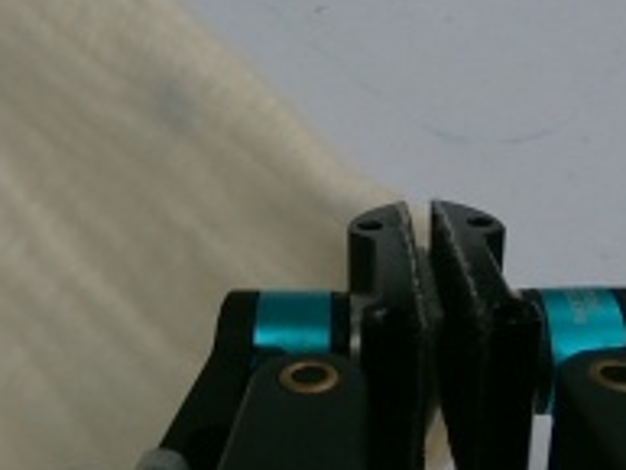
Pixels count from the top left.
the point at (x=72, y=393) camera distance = 136 millimeters.
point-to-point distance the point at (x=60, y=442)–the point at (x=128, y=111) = 61 millimeters.
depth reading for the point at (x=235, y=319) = 79 millimeters.
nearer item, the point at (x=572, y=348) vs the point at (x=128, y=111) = The point at (x=572, y=348).
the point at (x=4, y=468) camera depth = 127 millimeters.
